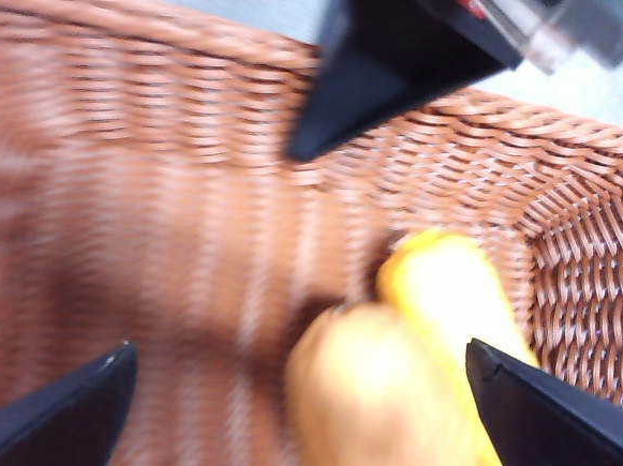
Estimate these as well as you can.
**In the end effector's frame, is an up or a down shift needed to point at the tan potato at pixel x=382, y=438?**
down

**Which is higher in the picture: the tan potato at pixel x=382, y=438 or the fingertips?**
the fingertips

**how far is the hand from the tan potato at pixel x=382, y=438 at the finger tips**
2.4 inches

